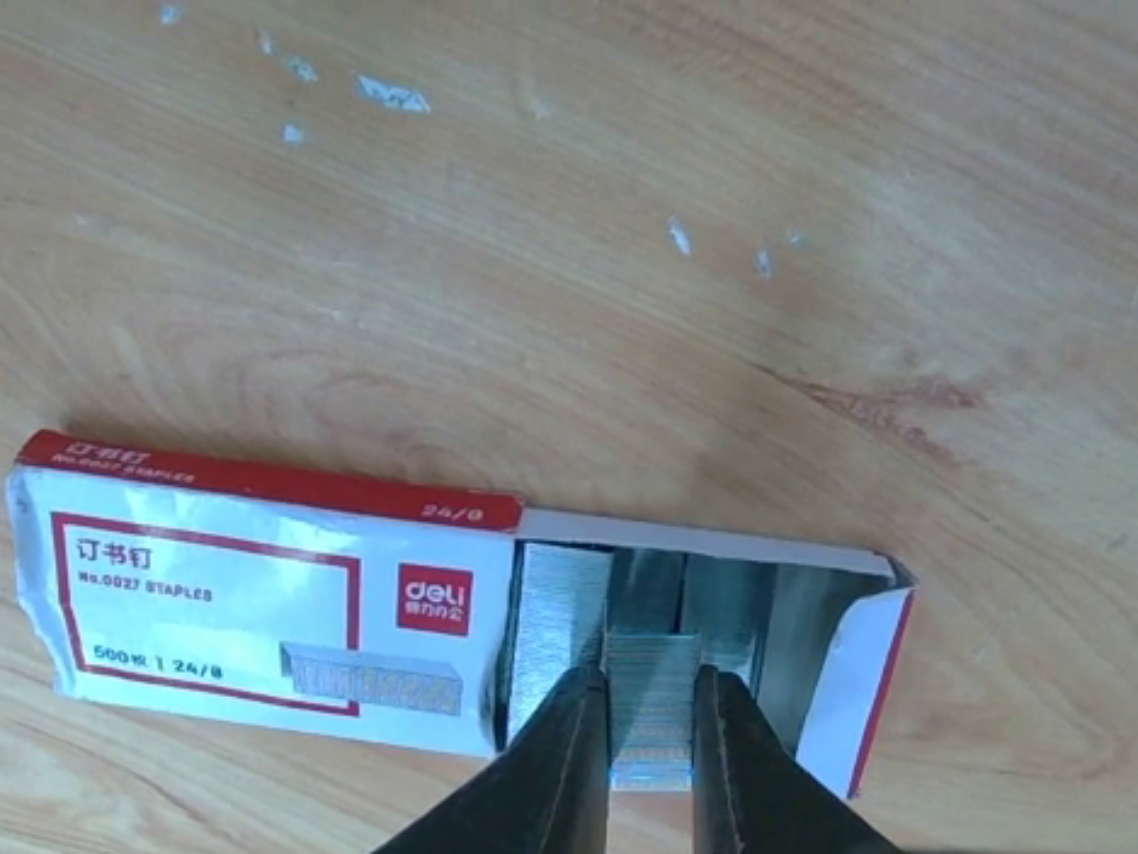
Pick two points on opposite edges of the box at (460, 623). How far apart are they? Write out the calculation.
True span ≈ 12.1 cm
Edges: (16, 552), (883, 691)
Span in the image = √((883 - 16)² + (691 - 552)²) = 878 px
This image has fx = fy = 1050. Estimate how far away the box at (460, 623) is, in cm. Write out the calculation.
Distance from the camera = focal length × true span / span in the image = 1050 × 12.1 / 878 = 14.5 cm
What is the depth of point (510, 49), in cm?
12.0
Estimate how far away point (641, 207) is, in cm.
12.8
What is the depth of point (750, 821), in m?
0.09
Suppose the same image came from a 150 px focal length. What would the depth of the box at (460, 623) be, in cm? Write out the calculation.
Distance from the camera = focal length × true span / span in the image = 150 × 12.1 / 878 = 2.1 cm
